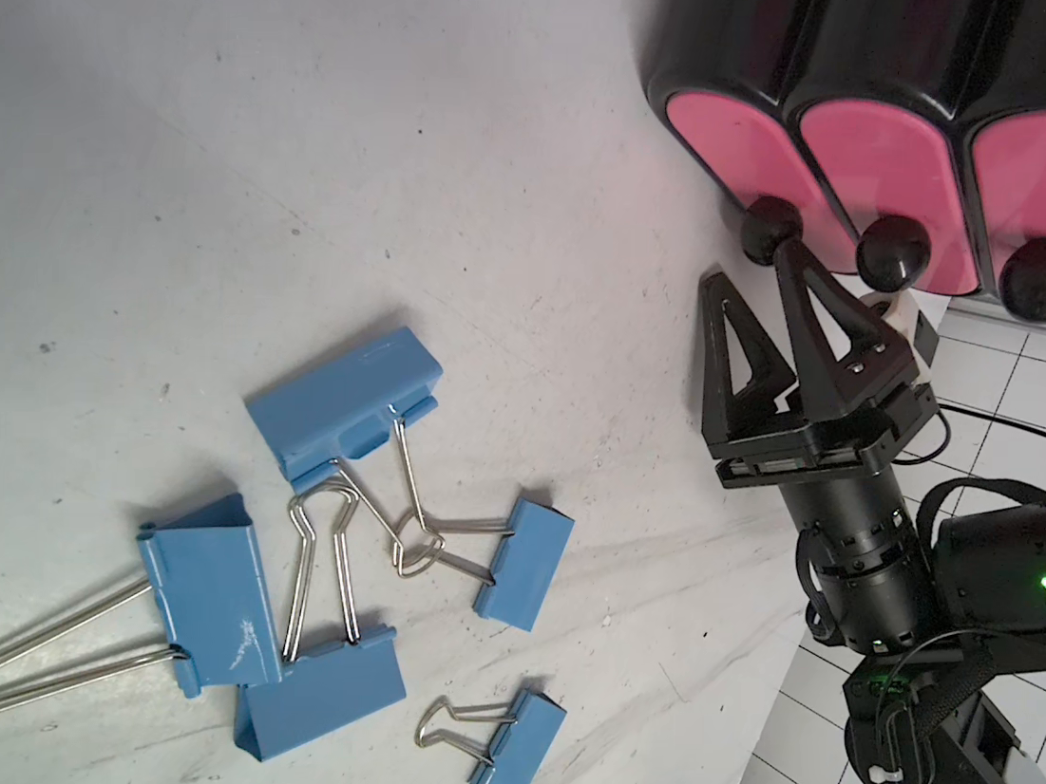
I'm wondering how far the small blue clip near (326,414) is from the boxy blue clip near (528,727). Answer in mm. 208mm
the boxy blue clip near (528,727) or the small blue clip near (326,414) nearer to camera The small blue clip
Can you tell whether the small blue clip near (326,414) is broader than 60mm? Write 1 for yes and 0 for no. 0
